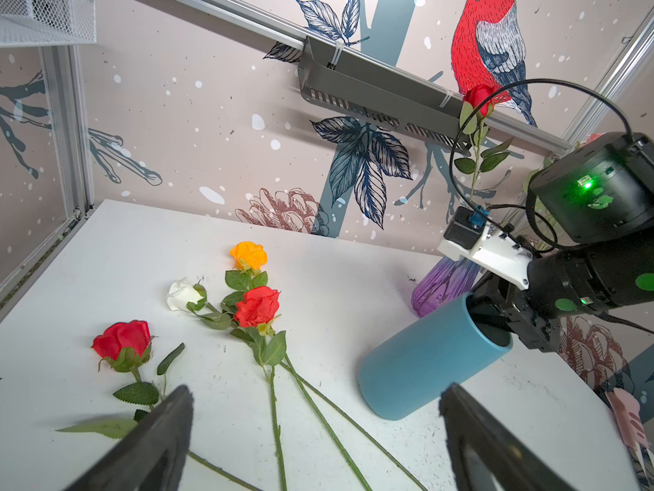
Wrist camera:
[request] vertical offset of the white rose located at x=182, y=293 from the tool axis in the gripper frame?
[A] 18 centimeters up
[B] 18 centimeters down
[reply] [B]
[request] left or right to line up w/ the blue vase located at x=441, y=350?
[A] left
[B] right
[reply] [B]
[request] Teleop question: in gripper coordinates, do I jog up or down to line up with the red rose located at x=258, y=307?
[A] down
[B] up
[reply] [A]
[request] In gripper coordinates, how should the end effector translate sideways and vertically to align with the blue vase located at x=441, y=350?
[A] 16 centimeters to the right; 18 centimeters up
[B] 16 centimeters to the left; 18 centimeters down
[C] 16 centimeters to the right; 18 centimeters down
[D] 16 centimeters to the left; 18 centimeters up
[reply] [C]
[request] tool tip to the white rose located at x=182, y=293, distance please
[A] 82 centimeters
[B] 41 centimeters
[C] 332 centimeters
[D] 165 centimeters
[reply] [B]
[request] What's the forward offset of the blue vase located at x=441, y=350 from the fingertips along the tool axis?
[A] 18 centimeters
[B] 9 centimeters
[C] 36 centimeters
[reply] [A]
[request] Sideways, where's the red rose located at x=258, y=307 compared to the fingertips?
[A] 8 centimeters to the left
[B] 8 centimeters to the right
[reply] [A]
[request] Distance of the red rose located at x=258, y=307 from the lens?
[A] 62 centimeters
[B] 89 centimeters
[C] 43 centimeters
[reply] [C]
